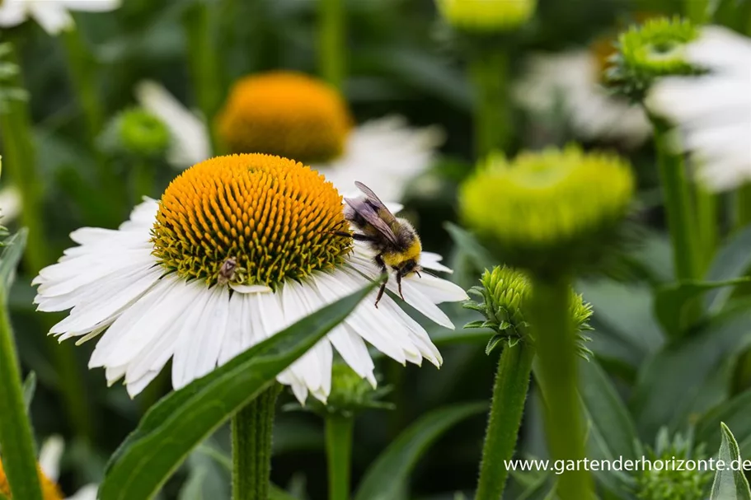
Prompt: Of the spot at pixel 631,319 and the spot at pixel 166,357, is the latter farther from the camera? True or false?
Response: False.

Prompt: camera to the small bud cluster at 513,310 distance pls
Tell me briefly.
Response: 25.2 cm, roughly.

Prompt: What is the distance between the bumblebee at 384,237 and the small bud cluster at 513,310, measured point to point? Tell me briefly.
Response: Around 3.0 cm.

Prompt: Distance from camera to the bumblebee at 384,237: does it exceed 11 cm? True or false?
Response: True.

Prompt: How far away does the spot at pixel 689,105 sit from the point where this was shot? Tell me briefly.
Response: Maybe 26.4 cm.

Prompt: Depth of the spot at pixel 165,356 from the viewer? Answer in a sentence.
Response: The camera is 24.1 cm from the spot at pixel 165,356.

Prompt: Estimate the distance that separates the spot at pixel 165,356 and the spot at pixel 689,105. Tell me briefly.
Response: Around 10.7 cm.

